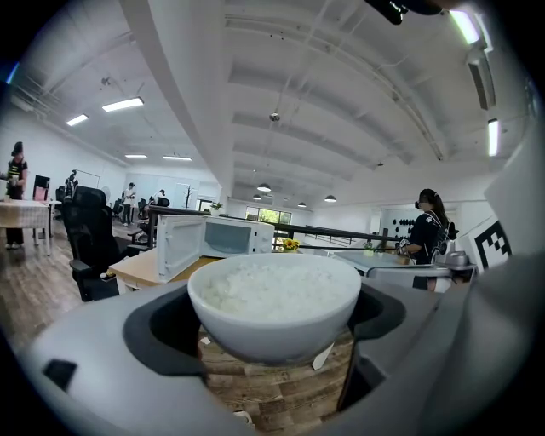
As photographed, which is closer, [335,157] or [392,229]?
[335,157]

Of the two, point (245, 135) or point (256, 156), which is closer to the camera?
point (245, 135)

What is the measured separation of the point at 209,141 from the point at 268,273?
8.909ft

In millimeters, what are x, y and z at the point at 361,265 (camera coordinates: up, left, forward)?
(-427, -805, 1006)

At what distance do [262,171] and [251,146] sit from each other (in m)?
1.356

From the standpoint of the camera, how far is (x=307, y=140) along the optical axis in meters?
3.386

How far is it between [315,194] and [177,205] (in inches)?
231.09

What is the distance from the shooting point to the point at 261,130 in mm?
3283

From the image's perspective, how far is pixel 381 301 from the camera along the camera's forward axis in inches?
2.11

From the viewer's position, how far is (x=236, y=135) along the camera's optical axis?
351.3 centimetres

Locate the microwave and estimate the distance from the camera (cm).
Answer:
(223,238), 97.9 cm

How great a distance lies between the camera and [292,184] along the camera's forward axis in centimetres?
584.2

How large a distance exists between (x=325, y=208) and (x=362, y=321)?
20.789ft

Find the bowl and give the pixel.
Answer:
[274,299]

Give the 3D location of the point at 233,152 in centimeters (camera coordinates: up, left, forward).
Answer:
(237.8, 142.7, 422.8)

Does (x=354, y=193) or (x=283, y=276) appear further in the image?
(x=354, y=193)

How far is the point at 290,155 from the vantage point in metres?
4.270

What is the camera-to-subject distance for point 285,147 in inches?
154.45

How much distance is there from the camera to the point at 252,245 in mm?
793
